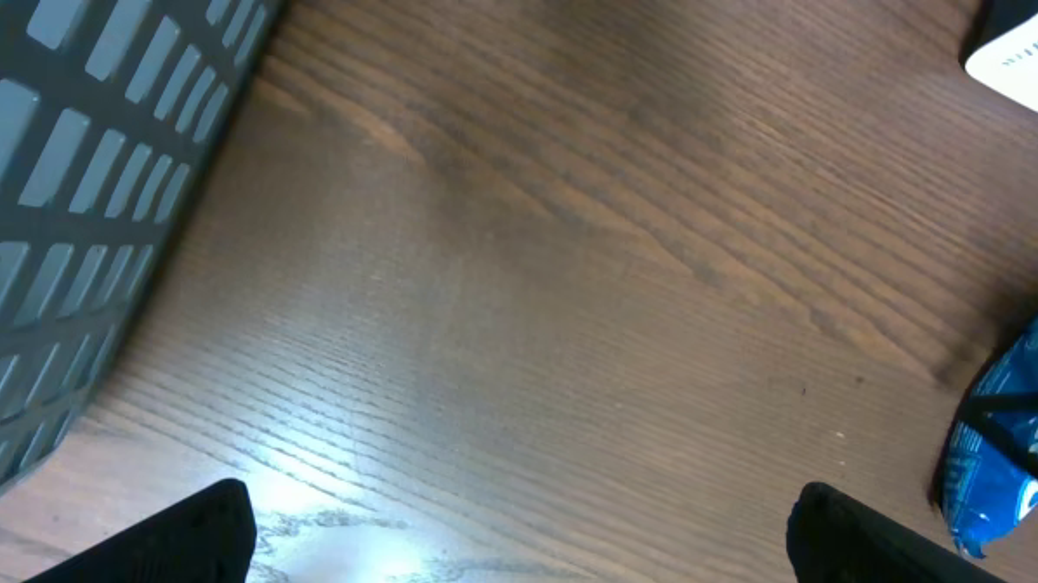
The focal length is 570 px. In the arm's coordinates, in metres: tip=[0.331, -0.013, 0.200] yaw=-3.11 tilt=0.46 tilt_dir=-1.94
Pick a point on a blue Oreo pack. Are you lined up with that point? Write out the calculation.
Blue Oreo pack: pixel (990, 493)
Spot straight below the gripper: (440, 365)
Error right in the image ≈ 0.322 m
Error up in the image ≈ -0.076 m
Image right, in the arm's axes = (cos(yaw), sin(yaw)) = (cos(-3.11), sin(-3.11)) = (-1.000, -0.032)
Image up, in the arm's axes = (-sin(yaw), cos(yaw)) = (0.032, -1.000)
Move = error right * image right + error up * image up = 0.322 * (-1.000, -0.032) + (-0.076) * (0.032, -1.000) = (-0.324, 0.066) m
Target = tip + move = (0.331, -0.013) + (-0.324, 0.066) = (0.007, 0.053) m
Length of the move = sqrt((-0.324)^2 + 0.066^2) = 0.331 m
Lined up (within 0.02 m)? 0.331 >= 0.02, so no
